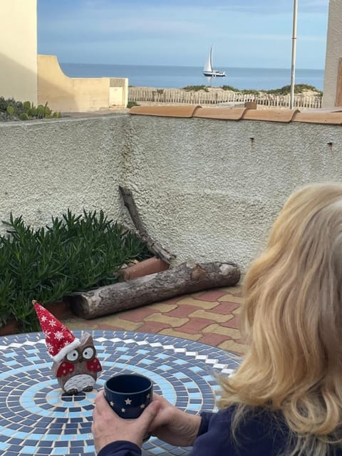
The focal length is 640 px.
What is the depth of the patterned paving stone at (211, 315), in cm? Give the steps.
Edges: (191, 313), (230, 319)
True size ≈ 26.9 cm
Size in the image = √((230 − 191)² + (319 − 313)²) = 39 px
Depth = focal length × true size / size in the image = 640 × 26.9 / 39 = 441.4 cm
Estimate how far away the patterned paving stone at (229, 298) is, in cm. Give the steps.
Edges: (218, 299), (241, 301)
True size ≈ 17.1 cm
Size in the image = √((241 − 218)² + (301 − 299)²) = 23 px
Depth = focal length × true size / size in the image = 640 × 17.1 / 23 = 475.8 cm
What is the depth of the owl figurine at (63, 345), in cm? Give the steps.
Edges: (41, 305), (67, 394)
True size ≈ 29.7 cm
Size in the image = √((67 − 41)² + (394 − 305)²) = 93 px
Depth = focal length × true size / size in the image = 640 × 29.7 / 93 = 204.4 cm
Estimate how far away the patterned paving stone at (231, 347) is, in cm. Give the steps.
Edges: (219, 344), (244, 353)
True size ≈ 15.7 cm
Size in the image = √((244 − 219)² + (353 − 344)²) = 27 px
Depth = focal length × true size / size in the image = 640 × 15.7 / 27 = 372.1 cm
